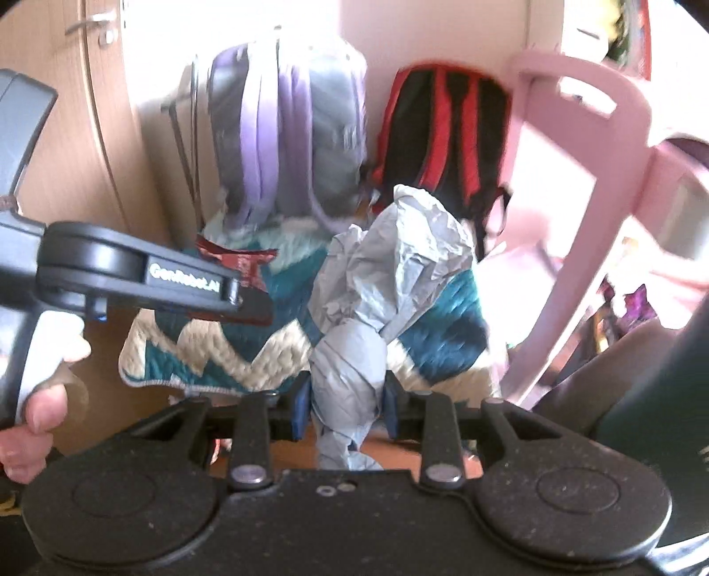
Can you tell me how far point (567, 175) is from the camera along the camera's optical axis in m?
0.658

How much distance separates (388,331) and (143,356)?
1.965ft

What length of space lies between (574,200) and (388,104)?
545 mm

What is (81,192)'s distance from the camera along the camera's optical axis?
76.4 cm

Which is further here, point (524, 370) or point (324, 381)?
point (524, 370)

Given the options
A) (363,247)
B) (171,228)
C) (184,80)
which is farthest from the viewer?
(171,228)

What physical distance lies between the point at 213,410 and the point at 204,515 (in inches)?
1.69

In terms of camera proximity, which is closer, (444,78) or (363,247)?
(363,247)

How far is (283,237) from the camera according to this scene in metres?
0.689

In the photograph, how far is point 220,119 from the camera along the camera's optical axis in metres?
0.556

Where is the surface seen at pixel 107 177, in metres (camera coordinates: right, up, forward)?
(-0.718, 0.370, 0.755)

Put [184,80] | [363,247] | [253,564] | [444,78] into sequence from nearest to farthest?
1. [253,564]
2. [363,247]
3. [444,78]
4. [184,80]

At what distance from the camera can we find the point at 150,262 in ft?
0.330

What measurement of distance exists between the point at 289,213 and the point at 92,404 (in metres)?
0.867

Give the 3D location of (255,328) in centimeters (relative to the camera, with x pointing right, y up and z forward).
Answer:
(-14.1, -4.3, 50.2)

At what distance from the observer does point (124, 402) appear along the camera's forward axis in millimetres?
807

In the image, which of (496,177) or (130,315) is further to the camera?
(130,315)

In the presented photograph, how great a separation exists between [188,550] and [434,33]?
817 millimetres

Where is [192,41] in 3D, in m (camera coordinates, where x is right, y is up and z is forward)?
(-0.393, 0.661, 0.582)

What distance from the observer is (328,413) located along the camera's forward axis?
12.0cm

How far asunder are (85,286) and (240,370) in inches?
18.58

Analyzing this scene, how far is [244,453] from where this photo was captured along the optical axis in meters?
0.063

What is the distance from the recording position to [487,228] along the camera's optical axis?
689 mm
